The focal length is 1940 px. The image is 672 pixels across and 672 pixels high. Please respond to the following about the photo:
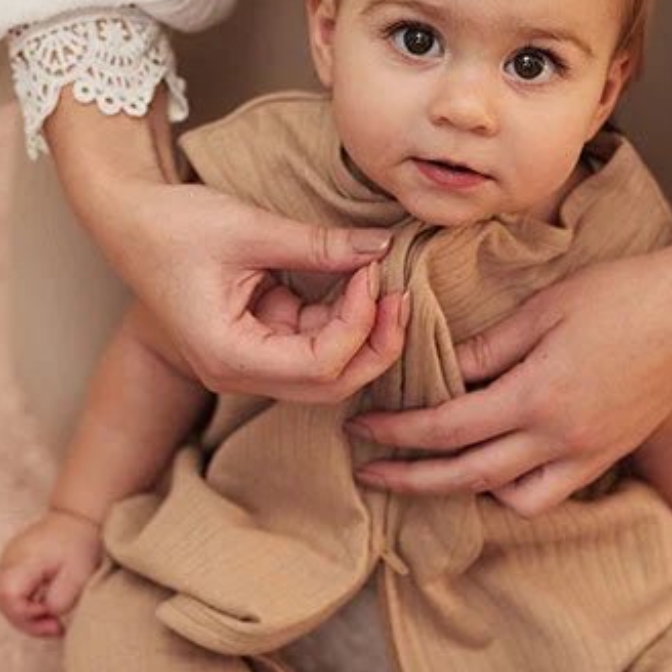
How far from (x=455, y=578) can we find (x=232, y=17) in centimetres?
36

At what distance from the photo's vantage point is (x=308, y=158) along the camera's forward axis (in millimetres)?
940

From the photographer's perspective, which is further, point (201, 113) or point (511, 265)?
point (201, 113)

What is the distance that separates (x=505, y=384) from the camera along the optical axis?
3.03 feet

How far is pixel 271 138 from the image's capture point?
3.12ft

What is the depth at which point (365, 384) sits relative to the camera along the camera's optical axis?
3.02 feet

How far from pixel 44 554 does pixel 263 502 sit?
135 mm

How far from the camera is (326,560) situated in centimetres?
97

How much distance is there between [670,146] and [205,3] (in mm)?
297

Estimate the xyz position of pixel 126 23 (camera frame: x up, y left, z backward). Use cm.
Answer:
(16, 11, -99)

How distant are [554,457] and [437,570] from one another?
9cm

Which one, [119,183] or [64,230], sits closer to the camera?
[119,183]

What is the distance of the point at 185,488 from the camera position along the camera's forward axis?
1.01 meters

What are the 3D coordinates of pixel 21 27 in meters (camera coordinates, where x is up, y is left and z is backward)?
(0.16, 0.16, -0.99)

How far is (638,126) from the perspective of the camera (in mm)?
1137

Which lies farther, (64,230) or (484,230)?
(64,230)

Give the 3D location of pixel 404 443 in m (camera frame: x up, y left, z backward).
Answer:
(-0.05, -0.03, -0.94)

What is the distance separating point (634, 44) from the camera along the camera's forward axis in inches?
35.4

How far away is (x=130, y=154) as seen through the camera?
3.20ft

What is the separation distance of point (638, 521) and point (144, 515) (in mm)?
261

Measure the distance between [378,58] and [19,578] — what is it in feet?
1.24
